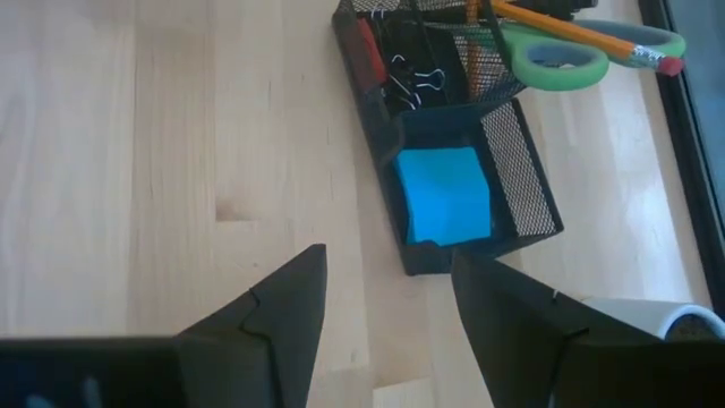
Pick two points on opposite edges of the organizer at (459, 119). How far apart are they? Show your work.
Real span: about 11.9 cm
Edges: (368, 144), (516, 100)
Span in pixels = sqrt((516 - 368)^2 + (144 - 100)^2) = 154 px
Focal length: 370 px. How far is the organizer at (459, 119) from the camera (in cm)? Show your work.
Distance from the camera = focal length * real span / span in pixels = 370 * 11.9 / 154 = 28.6 cm
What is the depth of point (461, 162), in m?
0.29
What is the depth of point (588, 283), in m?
0.33
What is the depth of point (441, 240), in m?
0.27
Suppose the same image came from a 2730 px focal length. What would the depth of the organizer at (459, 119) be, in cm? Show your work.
Distance from the camera = focal length * real span / span in pixels = 2730 * 11.9 / 154 = 211.0 cm
